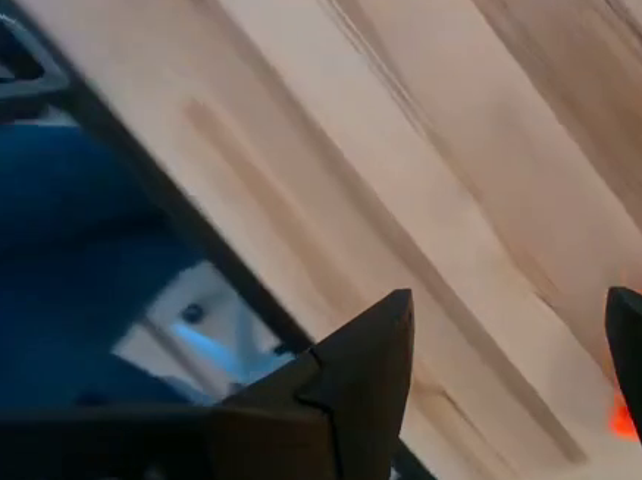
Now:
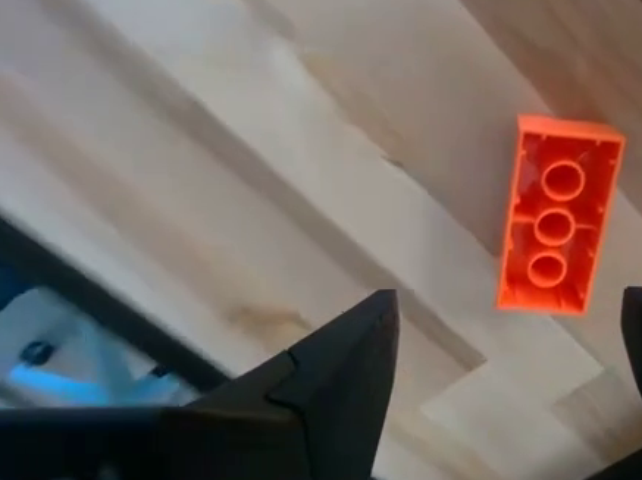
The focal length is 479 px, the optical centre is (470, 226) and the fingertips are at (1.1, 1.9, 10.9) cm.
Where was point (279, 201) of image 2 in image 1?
[449, 308]
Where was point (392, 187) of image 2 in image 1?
[538, 315]
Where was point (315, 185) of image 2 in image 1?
[478, 303]
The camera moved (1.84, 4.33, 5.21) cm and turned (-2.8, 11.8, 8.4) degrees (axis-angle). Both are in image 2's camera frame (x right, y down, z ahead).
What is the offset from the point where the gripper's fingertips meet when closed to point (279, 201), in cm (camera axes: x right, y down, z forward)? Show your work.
In image 1: (449, 308)
Lens distortion: small
With the camera's turn undone = (449, 308) rotated by (2.8, -11.8, -8.4) degrees = (360, 296)
Shift in y = 296 - 201 = 95 px
Pixels from centre = 296 - 226 = 70 px
Depth = (focal length * move down - pixels from centre * move ahead) / shift = (479 * 4.33 - 70 * 5.21) / 95 = (2074.07 - 364.7) / 95 = 1709.37 / 95 = 18.0 cm
Right of the camera = (x - centre x) * depth / focal length = (279 - 470) * 18.0 / 479 = -7.2 cm
Down from the camera = (y - centre y) * depth / focal length = (201 - 226) * 18.0 / 479 = -0.9 cm
From the fingertips = (right, down, depth) - fingertips = (-7.2, -0.9, 18.0) - (1.1, 1.9, 10.9) = (-8.3, -2.8, 7.1) cm
Between the fingers? no
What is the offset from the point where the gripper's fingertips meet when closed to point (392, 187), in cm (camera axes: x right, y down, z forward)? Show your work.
In image 1: (538, 315)
Lens distortion: small
With the camera's turn undone = (538, 315) rotated by (2.8, -11.8, -8.4) degrees = (449, 287)
Shift in y = 287 - 187 = 100 px
Pixels from centre = 287 - 226 = 61 px
Depth = (focal length * move down - pixels from centre * move ahead) / shift = (479 * 4.33 - 61 * 5.21) / 100 = (2074.07 - 317.81) / 100 = 1756.26 / 100 = 17.6 cm
Right of the camera = (x - centre x) * depth / focal length = (392 - 470) * 17.6 / 479 = -2.9 cm
Down from the camera = (y - centre y) * depth / focal length = (187 - 226) * 17.6 / 479 = -1.4 cm
From the fingertips = (right, down, depth) - fingertips = (-2.9, -1.4, 17.6) - (1.1, 1.9, 10.9) = (-4.0, -3.3, 6.7) cm
Between the fingers? no
